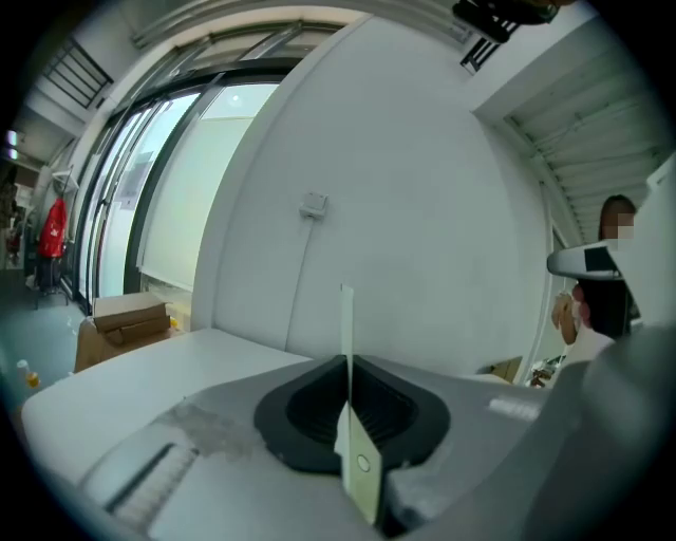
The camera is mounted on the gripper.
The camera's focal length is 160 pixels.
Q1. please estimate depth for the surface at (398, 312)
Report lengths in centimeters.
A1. 57.3 cm

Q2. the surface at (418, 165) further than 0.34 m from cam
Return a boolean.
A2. true

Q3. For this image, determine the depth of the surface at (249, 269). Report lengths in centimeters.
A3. 49.8 cm

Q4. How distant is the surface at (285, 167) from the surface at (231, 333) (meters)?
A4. 0.639 m

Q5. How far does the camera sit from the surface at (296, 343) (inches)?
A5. 20.5 in

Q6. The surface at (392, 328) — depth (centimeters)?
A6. 56.9 cm

